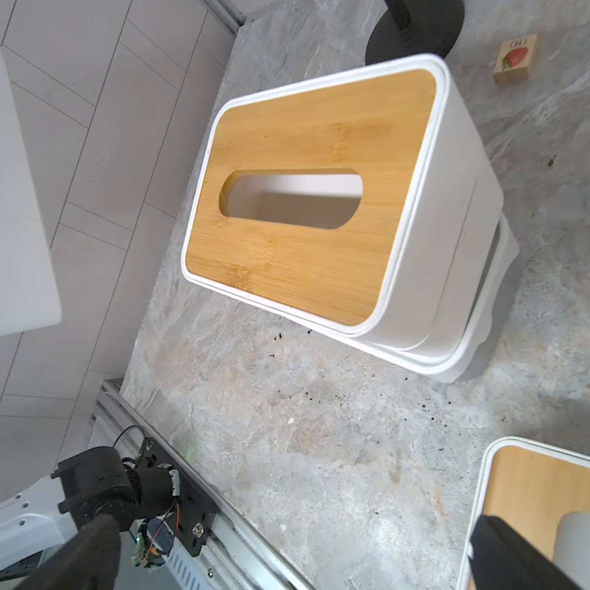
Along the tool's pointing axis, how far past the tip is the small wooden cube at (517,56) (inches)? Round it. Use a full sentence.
The small wooden cube at (517,56) lies ahead of the gripper tips, along the gripper axis, by 14 inches.
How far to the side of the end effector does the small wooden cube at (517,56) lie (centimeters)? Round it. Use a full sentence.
To line the gripper up with the small wooden cube at (517,56), it needs to move 21 centimeters right.
